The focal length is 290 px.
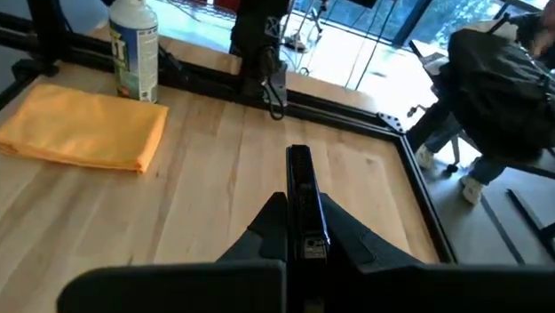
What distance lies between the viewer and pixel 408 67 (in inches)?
129.34

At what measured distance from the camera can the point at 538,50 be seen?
1.149m

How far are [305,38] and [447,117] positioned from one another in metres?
1.997

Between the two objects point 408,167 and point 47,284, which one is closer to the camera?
point 47,284

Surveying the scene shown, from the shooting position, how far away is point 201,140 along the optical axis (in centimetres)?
51.0

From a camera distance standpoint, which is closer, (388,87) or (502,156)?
(502,156)

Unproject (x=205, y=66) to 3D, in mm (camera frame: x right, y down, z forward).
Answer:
(-163, -205, 656)

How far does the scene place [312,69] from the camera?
2.544 metres

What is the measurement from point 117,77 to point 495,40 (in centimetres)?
135.9

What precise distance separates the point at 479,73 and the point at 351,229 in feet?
3.916

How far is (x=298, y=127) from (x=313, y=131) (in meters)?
0.035

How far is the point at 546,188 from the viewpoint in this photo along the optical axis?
2.392 metres

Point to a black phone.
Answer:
[300, 188]

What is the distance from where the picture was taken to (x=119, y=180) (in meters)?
0.411

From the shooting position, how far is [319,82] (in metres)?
0.765

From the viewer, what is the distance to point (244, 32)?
20.21 inches

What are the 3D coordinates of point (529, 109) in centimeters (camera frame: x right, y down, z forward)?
(80.5, -14.9, 91.3)

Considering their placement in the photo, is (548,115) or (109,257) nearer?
(109,257)
